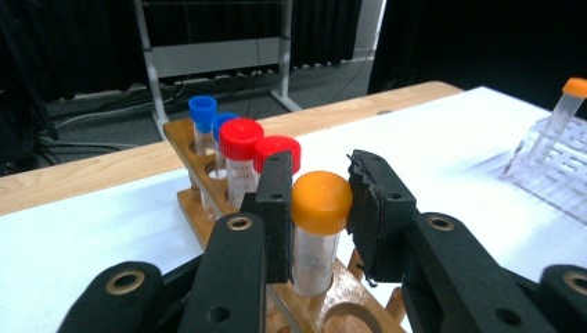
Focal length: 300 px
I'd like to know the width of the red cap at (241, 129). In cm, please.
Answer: 1.7 cm
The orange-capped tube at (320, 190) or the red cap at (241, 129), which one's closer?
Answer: the orange-capped tube
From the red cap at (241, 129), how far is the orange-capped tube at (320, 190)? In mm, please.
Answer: 65 mm
